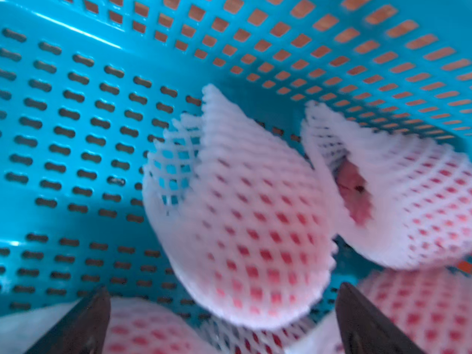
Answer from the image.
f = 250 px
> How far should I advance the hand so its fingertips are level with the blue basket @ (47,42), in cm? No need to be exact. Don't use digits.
seven centimetres
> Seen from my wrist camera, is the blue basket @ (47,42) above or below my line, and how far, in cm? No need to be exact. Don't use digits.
up eight centimetres
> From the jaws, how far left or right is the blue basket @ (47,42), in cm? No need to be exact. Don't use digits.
left nine centimetres
